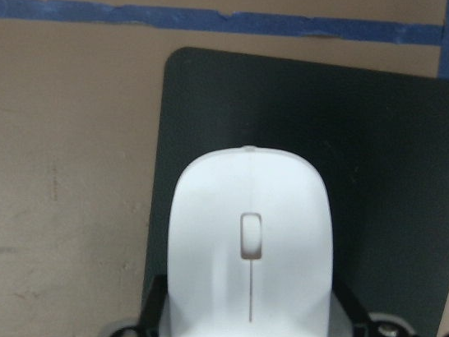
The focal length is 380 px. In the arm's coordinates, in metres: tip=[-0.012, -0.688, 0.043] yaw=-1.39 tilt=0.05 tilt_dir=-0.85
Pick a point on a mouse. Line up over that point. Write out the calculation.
Mouse: pixel (251, 229)
Spot straight below the gripper: (245, 292)
Error right in the image ≈ 0.001 m
Error up in the image ≈ 0.032 m
Image right, in the arm's axes = (cos(yaw), sin(yaw)) = (cos(-1.39), sin(-1.39)) = (0.180, -0.984)
Image up, in the arm's axes = (-sin(yaw), cos(yaw)) = (0.984, 0.180)
Move = error right * image right + error up * image up = 0.001 * (0.180, -0.984) + 0.032 * (0.984, 0.180) = (0.032, 0.005) m
Target = tip + move = (-0.012, -0.688) + (0.032, 0.005) = (0.020, -0.683) m
Distance to move = sqrt(0.032^2 + 0.005^2) = 0.032 m
Lined up already (within 0.02 m)? 0.032 >= 0.02, so no
